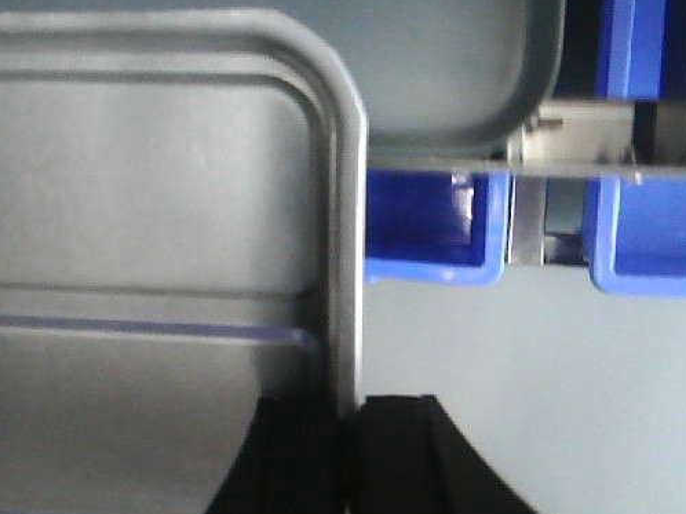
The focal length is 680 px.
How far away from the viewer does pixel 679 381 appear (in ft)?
3.175

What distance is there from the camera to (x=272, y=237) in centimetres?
12.5

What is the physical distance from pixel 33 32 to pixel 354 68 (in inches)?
6.01

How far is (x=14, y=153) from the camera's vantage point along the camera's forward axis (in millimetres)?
128

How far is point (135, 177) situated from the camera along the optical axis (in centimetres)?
12.7

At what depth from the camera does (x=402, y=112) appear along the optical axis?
0.256m

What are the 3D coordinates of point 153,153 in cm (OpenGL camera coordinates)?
(-3.5, 1.9, -12.6)

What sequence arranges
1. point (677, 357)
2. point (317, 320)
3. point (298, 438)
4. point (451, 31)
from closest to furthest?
point (298, 438)
point (317, 320)
point (451, 31)
point (677, 357)

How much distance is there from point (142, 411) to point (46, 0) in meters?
0.188

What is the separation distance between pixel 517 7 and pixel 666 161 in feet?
0.253

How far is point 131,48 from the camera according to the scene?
0.392ft

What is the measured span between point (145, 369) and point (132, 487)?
1.00 inches

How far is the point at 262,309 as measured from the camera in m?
0.125

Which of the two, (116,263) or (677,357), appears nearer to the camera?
(116,263)

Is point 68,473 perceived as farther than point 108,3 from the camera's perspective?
No

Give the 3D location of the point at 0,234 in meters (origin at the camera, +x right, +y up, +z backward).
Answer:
(-0.066, 0.004, -0.130)

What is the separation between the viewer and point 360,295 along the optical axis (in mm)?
120

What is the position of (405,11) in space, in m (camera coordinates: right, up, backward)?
(0.023, 0.091, -0.251)

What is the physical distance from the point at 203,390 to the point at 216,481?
0.83 inches

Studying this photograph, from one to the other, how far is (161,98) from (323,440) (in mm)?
68

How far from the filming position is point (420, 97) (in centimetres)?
25.4

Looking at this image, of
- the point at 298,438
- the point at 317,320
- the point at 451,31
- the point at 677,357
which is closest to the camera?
the point at 298,438

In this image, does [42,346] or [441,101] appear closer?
[42,346]
